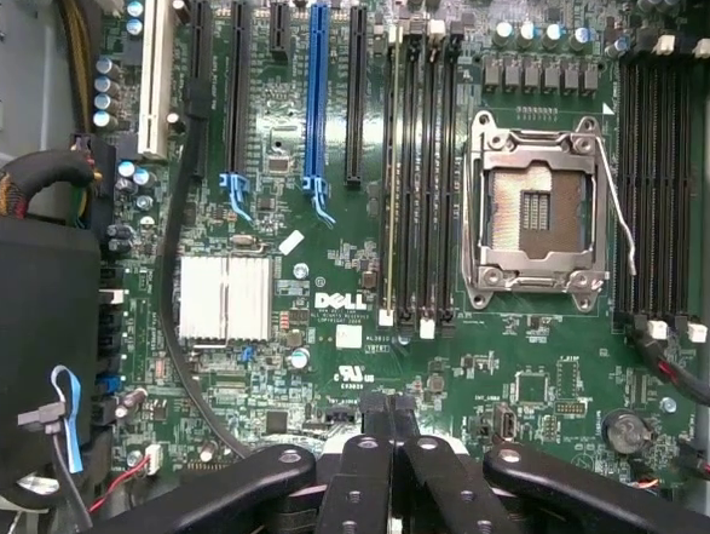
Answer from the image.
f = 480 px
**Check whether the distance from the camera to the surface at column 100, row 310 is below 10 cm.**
No

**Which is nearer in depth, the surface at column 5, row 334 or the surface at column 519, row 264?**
Of the surface at column 5, row 334 and the surface at column 519, row 264, nearest the camera position is the surface at column 5, row 334.

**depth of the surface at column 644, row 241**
Seen from the camera, the surface at column 644, row 241 lies at a depth of 24.2 cm.

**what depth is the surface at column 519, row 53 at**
Seen from the camera, the surface at column 519, row 53 lies at a depth of 24.9 cm.

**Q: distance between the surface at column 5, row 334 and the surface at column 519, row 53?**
The segment joining the surface at column 5, row 334 and the surface at column 519, row 53 has a length of 26.2 cm.

